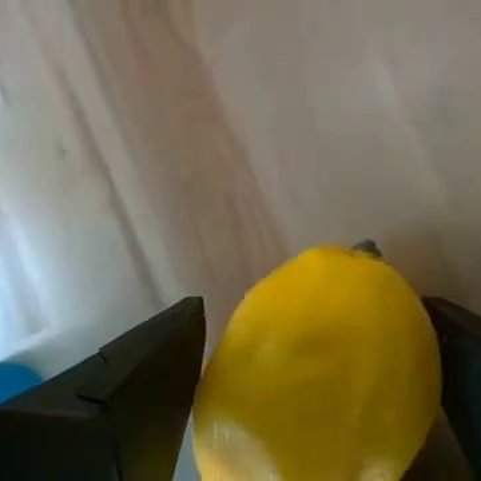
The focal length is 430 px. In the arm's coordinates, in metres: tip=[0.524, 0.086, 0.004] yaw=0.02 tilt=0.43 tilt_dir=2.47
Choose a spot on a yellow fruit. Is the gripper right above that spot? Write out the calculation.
Yellow fruit: pixel (317, 405)
Going straight down, the gripper lands at: (319, 319)
Error right in the picture ≈ 0.008 m
Error up in the picture ≈ -0.006 m
Picture right, in the arm's axes = (cos(yaw), sin(yaw)) = (cos(0.02), sin(0.02)) = (1.000, 0.020)
Picture up, in the arm's axes = (-sin(yaw), cos(yaw)) = (-0.020, 1.000)
Move = error right * picture right + error up * picture up = 0.008 * (1.000, 0.020) + (-0.006) * (-0.020, 1.000) = (0.008, -0.006) m
Target = tip + move = (0.524, 0.086) + (0.008, -0.006) = (0.532, 0.080) m
Length of the move = sqrt(0.008^2 + (-0.006)^2) = 0.010 m
Lined up (within 0.02 m)? 0.010 < 0.02, so yes
